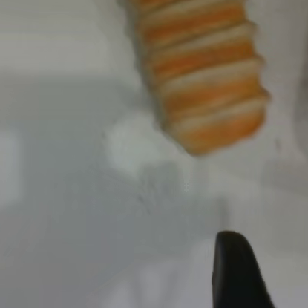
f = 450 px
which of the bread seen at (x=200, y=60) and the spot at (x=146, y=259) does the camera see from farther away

The spot at (x=146, y=259) is further.

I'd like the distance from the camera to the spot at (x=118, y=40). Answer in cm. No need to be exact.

26 cm from the camera.

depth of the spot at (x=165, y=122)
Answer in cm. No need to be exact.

Around 25 cm.

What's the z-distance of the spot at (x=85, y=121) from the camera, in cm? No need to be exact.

Roughly 26 cm from the viewpoint.

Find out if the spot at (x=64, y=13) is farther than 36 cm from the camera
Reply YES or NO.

NO

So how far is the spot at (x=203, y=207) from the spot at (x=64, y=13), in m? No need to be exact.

0.14 m

